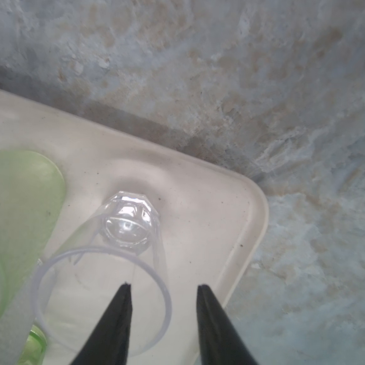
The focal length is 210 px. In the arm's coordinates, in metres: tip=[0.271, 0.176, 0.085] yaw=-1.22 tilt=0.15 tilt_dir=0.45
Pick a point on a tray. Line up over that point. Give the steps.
Tray: pixel (222, 216)
Where the gripper would land: (163, 215)
Error right in the picture ~ 0.045 m
Error up in the picture ~ 0.001 m
Picture right, in the arm's axes = (cos(yaw), sin(yaw)) = (cos(-1.22), sin(-1.22)) = (0.344, -0.939)
Picture up, in the arm's axes = (-sin(yaw), cos(yaw)) = (0.939, 0.344)
Move = error right * picture right + error up * picture up = 0.045 * (0.344, -0.939) + 0.001 * (0.939, 0.344) = (0.016, -0.042) m
New position = tip + move = (0.271, 0.176) + (0.016, -0.042) = (0.287, 0.134) m
Distance to move = sqrt(0.016**2 + (-0.042)**2) = 0.045 m
Lined up before moving (within 0.02 m)? 0.045 >= 0.02, so no
